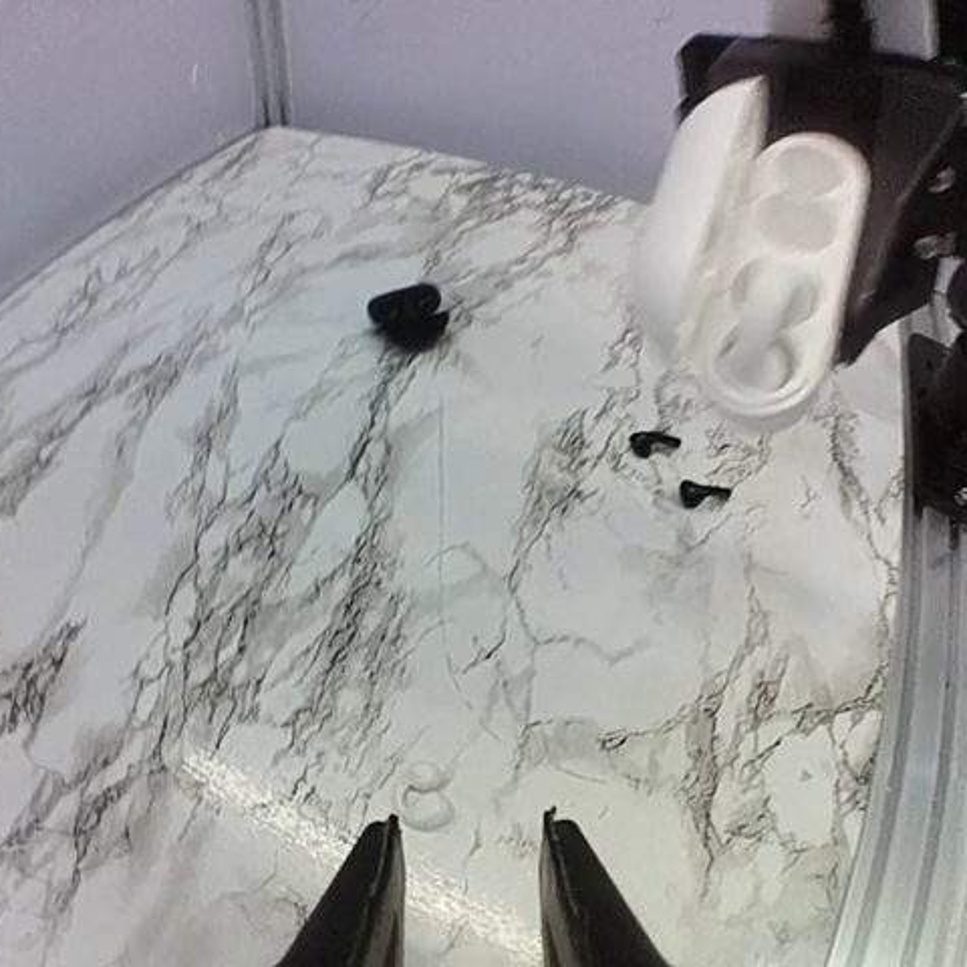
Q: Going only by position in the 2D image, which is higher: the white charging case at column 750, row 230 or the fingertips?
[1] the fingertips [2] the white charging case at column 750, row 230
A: [2]
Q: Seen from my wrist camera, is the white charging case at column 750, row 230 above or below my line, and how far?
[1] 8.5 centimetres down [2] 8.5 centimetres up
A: [2]
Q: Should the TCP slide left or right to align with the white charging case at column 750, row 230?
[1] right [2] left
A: [1]
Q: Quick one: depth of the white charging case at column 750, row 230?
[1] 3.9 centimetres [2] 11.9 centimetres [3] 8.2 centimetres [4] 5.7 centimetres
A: [2]
